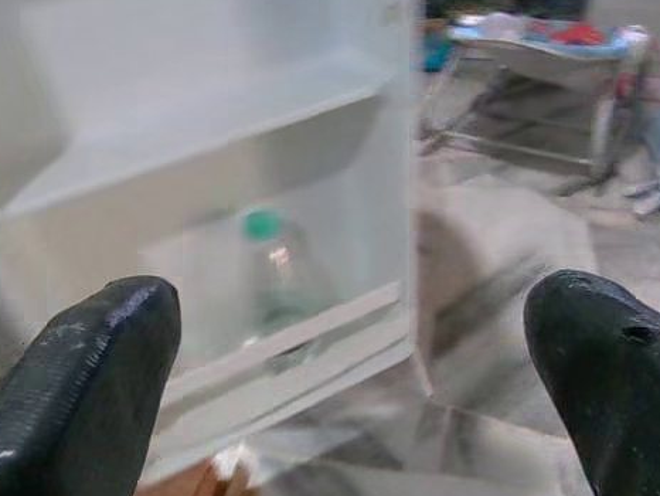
Straight-line distance, the point at 172,121 to the bottle @ 275,278: 214 mm.
The camera sees the bottle @ 275,278 at a depth of 614 mm.
Looking through the camera, the point at 215,57 is about 471 mm away.
Of the point at 172,121 and the point at 496,435, the one nearer the lens is the point at 172,121.
The point at 184,121 is at a depth of 461 mm.
Looking through the camera, the point at 571,403 is about 88 mm away.
A straight line from the point at 571,403 to the point at 496,435 would be 920 mm long.
